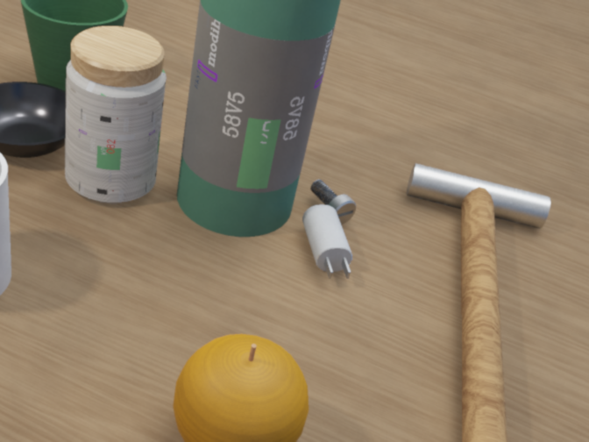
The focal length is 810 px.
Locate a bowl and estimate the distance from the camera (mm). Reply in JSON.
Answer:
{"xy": [17, 117], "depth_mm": 632}

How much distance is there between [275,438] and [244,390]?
0.094 feet

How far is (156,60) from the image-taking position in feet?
1.729

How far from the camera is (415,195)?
64.8cm

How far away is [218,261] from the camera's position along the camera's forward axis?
0.553m

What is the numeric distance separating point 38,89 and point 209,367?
0.336 m

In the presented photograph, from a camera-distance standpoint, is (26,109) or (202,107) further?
(26,109)

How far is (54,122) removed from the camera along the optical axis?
2.080 ft

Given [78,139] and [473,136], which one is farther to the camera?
[473,136]

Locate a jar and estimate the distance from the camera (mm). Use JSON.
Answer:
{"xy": [113, 113], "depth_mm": 527}

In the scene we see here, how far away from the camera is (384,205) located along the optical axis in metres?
0.642

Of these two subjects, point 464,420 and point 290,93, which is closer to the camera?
point 464,420

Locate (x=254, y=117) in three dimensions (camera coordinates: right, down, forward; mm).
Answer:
(-26, -66, 516)

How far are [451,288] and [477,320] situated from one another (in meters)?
0.060

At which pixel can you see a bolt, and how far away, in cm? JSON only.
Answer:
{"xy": [333, 201], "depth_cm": 59.9}

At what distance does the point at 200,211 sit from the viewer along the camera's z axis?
57.2cm

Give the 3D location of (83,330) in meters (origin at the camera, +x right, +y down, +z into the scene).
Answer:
(-0.126, 0.065, 0.482)

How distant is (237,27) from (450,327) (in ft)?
0.792

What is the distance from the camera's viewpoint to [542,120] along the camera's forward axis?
80.8 centimetres

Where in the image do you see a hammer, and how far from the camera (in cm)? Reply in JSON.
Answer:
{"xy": [480, 286], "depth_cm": 54.5}

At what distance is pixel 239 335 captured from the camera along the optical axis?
42.1 cm
